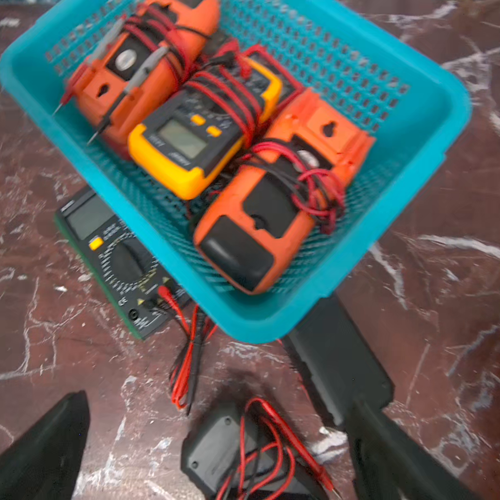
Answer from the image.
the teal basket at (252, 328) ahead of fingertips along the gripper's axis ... 0.083 metres.
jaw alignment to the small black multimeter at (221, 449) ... Right by 0.007 metres / down by 0.154 metres.
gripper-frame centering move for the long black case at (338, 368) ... Right by 0.102 metres / down by 0.098 metres.
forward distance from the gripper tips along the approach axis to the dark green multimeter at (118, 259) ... 0.192 metres.
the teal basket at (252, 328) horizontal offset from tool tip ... Right by 0.026 metres.
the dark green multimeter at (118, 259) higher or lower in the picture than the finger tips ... Higher.
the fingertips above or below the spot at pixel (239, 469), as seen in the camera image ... Above.
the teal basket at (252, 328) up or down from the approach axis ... Down.
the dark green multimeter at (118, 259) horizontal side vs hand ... Left.
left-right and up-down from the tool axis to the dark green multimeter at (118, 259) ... Left by 0.099 metres / down by 0.054 metres.
